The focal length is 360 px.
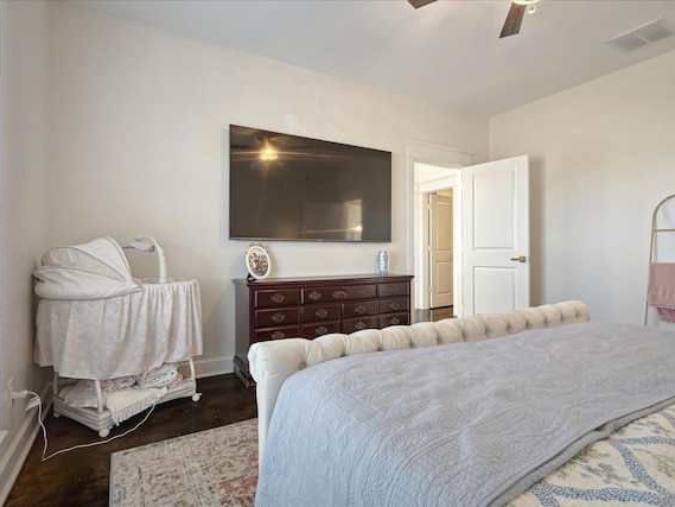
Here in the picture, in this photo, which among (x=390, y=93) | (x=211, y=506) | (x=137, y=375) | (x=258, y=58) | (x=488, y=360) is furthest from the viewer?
(x=390, y=93)

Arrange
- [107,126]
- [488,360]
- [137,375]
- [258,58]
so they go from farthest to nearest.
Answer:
1. [258,58]
2. [107,126]
3. [137,375]
4. [488,360]

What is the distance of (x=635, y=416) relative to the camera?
782 millimetres

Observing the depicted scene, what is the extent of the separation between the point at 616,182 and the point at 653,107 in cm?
69

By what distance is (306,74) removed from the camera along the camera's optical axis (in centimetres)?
342

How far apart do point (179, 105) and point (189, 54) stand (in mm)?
426

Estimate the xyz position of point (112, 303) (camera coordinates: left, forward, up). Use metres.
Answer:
(1.26, 2.10, -0.28)

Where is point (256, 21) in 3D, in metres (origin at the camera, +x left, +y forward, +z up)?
(0.59, 2.72, 1.71)

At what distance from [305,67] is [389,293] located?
2226 millimetres

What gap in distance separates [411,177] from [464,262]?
128cm

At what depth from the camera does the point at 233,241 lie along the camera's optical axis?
10.2 ft

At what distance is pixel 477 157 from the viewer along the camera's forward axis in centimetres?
457

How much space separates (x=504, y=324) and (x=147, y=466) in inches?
70.7

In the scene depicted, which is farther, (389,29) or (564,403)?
(389,29)

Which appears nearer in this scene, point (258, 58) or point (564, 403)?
point (564, 403)

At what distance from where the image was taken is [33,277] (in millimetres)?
2215

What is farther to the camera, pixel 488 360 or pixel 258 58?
pixel 258 58

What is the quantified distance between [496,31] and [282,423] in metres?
3.09

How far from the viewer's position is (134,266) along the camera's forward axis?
2797mm

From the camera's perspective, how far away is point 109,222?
8.89 feet

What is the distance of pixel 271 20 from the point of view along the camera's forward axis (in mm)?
2700

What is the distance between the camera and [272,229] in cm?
321

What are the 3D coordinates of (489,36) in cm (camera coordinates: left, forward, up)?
(-120, 280, 171)
